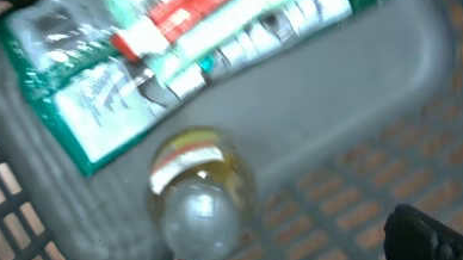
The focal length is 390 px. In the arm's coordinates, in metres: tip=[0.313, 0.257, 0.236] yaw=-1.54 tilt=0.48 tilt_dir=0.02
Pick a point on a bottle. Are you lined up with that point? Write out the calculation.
Bottle: at (202, 189)
Spot straight below the gripper: (183, 171)
Gap right in the picture ≈ 0.008 m
Gap up in the picture ≈ -0.003 m
Picture right, in the arm's axes = (cos(yaw), sin(yaw)) = (cos(-1.54), sin(-1.54)) = (0.031, -1.000)
Picture up, in the arm's axes = (-sin(yaw), cos(yaw)) = (1.000, 0.031)
Move = gap right · picture right + gap up · picture up = 0.008 · (0.031, -1.000) + (-0.003) · (1.000, 0.031) = (-0.003, -0.008) m
Goal = tip + move = (0.313, 0.257) + (-0.003, -0.008) = (0.310, 0.249) m
Distance to move = √((-0.003)² + (-0.008)²) = 0.009 m
Lined up (within 0.02 m)? 0.009 < 0.02, so yes
